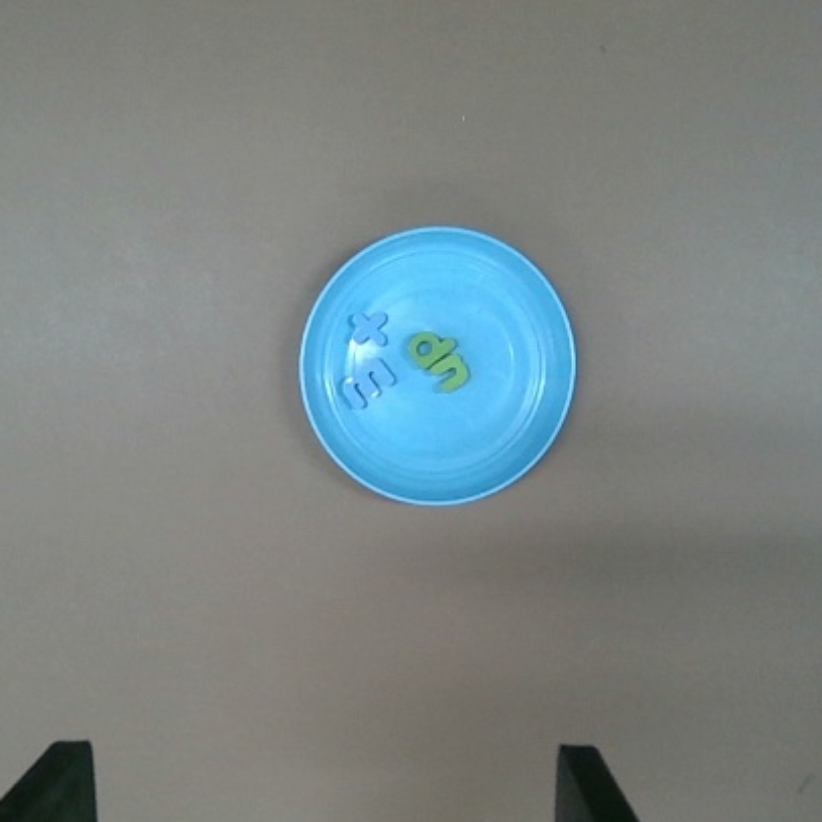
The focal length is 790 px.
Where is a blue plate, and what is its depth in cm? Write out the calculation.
Position in the image: (437, 352)
Opposite edges: (438, 227), (438, 503)
Size in pixels = 503 - 227 = 276 px
True size ≈ 20.1 cm
Distance = focal length · true size / size in pixels = 790 · 20.1 / 276 = 57.5 cm
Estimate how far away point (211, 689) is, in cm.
63.7
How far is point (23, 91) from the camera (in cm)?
56.0
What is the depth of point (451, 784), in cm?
65.2
